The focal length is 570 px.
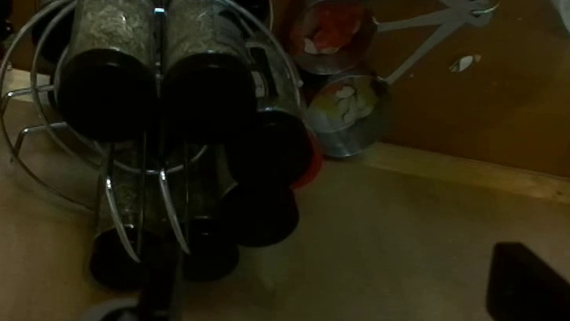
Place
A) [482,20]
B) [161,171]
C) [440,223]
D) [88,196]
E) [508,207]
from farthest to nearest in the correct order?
[508,207] → [440,223] → [482,20] → [88,196] → [161,171]

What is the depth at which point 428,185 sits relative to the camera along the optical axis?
600 mm

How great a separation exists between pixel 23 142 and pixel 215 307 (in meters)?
0.196

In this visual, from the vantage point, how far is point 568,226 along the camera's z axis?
641 mm

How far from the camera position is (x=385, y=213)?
0.543 metres

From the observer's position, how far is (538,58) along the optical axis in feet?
1.916

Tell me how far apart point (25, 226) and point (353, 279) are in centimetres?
25.3

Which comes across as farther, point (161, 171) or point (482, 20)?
point (482, 20)

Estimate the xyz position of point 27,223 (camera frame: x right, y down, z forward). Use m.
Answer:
(-0.179, 0.044, 0.381)

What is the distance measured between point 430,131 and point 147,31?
0.412 metres

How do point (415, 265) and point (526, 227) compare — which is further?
point (526, 227)

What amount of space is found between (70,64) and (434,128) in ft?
1.476

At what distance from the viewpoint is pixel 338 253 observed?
18.90 inches

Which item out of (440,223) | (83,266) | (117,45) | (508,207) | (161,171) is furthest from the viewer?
(508,207)

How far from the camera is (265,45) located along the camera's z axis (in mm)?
316

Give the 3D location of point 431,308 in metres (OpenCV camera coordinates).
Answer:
(0.118, 0.121, 0.474)

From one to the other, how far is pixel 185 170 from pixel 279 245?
14.0 cm

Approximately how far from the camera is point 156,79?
259 millimetres

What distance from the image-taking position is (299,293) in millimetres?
432

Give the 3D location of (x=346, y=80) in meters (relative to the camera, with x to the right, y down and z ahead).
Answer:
(0.056, -0.074, 0.546)

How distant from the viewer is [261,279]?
1.403ft

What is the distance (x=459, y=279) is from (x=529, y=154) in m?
0.224

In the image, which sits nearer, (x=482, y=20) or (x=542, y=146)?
(x=482, y=20)
